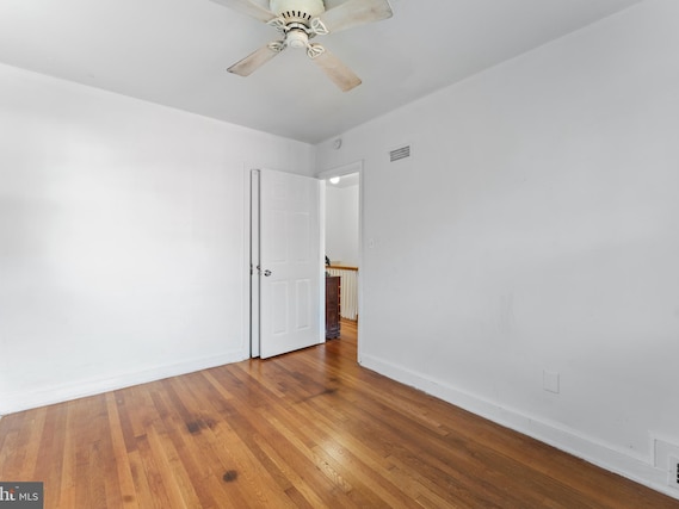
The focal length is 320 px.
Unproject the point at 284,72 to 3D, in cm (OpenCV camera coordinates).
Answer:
(-41, -138, 241)

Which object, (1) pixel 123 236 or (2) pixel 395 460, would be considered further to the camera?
(1) pixel 123 236

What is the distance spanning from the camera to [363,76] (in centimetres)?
247

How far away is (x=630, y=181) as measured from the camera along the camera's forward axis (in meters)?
1.77

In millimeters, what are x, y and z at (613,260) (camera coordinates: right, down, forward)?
(1583, 34, 1824)

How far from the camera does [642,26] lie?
1.72 meters

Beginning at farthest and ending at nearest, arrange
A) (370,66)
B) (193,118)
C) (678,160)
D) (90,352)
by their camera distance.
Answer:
(193,118) > (90,352) > (370,66) > (678,160)

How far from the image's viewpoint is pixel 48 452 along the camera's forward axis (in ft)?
6.42

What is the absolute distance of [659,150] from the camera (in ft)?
5.51

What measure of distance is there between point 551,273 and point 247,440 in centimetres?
227

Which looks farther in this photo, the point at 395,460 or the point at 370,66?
the point at 370,66

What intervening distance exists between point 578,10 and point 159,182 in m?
3.36

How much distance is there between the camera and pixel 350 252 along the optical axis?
6.57m

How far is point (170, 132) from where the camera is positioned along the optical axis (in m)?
3.08

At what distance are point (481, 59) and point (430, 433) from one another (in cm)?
263

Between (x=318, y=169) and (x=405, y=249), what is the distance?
180cm

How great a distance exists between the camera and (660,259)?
5.51 feet

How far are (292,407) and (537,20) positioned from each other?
10.1ft

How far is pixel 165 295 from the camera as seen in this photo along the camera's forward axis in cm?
309

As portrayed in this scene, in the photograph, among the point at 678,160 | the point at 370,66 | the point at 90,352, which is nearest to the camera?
the point at 678,160

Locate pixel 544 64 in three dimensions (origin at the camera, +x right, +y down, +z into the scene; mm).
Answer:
(1347, -1244, 2079)

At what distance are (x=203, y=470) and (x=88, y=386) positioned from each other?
5.26ft

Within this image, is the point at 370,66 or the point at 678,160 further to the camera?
the point at 370,66
